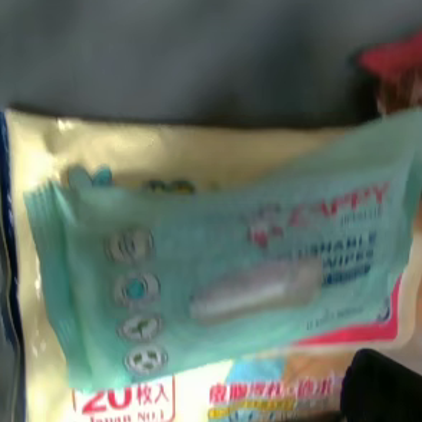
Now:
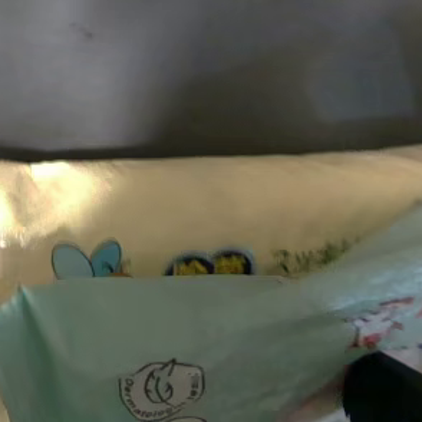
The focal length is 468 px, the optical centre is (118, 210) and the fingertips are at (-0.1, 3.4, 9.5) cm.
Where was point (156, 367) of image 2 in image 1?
[125, 230]
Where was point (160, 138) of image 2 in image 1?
[144, 113]
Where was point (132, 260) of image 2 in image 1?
[118, 180]
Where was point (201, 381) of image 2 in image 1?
[152, 245]
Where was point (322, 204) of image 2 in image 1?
[240, 156]
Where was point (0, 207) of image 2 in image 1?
[38, 142]
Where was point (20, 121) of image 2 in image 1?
[56, 95]
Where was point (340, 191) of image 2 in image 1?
[252, 147]
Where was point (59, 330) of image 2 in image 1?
[70, 208]
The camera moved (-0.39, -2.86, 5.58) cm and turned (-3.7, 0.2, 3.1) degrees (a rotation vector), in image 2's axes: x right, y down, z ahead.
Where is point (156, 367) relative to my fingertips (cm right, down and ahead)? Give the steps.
Match in image 1: (125, 230)
Lens distortion: small
With the camera's turn undone = (125, 230) rotated by (3.7, -0.2, -3.1) degrees = (124, 199)
Parallax in y = 199 − 367 = -168 px
Pixels from centre = 199 − 210 = -11 px
Depth = (focal length × move down − pixels from centre × move ahead) / parallax = (468 × (-2.86) − (-11) × 5.58) / (-168) = (-1338.48 − (-61.38)) / (-168) = -1277.1 / (-168) = 7.6 cm
Right of the camera = (x − centre x) × depth / focal length = (156 − 118) × 7.6 / 468 = 0.6 cm
Down from the camera = (y − centre y) × depth / focal length = (367 − 210) × 7.6 / 468 = 2.5 cm
From the fingertips = (right, down, depth) − fingertips = (0.6, 2.5, 7.6) − (-0.1, 3.4, 9.5) = (0.7, -0.9, -1.9) cm
Is that point where the fingertips would close? maybe
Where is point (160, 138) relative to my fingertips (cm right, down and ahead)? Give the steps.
Match in image 1: (144, 113)
Lens distortion: small
With the camera's turn undone = (144, 113) rotated by (3.7, -0.2, -3.1) degrees = (137, 80)
Parallax in y = 80 − 138 = -58 px
Pixels from centre = 80 − 210 = -130 px
Depth = (focal length × move down − pixels from centre × move ahead) / parallax = (468 × (-2.86) − (-130) × 5.58) / (-58) = (-1338.48 − (-725.4)) / (-58) = -613.08 / (-58) = 10.6 cm
Right of the camera = (x − centre x) × depth / focal length = (160 − 118) × 10.6 / 468 = 1.0 cm
Down from the camera = (y − centre y) × depth / focal length = (138 − 210) × 10.6 / 468 = -1.6 cm
From the fingertips = (right, down, depth) − fingertips = (1.0, -1.6, 10.6) − (-0.1, 3.4, 9.5) = (1.1, -5.0, 1.1) cm
Is that point where the fingertips would close? no
